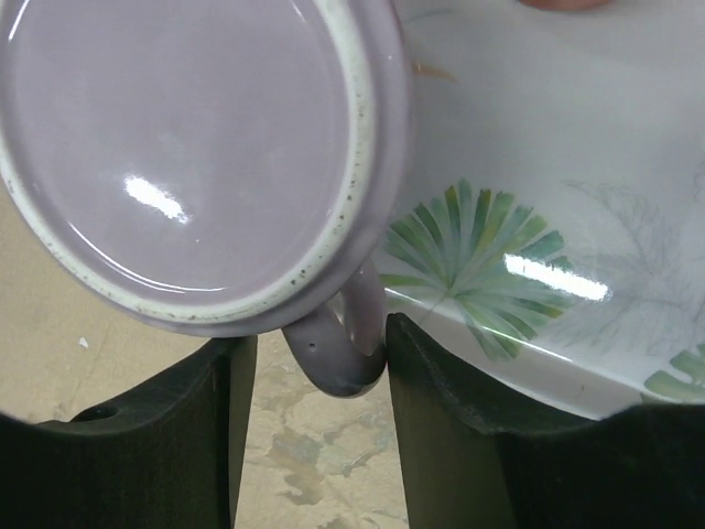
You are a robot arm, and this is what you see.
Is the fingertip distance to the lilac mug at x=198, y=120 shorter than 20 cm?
Yes.
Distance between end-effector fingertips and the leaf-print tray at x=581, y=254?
The leaf-print tray at x=581, y=254 is 9.6 cm away.
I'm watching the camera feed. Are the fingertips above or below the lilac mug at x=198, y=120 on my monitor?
The fingertips appear below the lilac mug at x=198, y=120 in the picture.
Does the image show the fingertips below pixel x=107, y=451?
No.
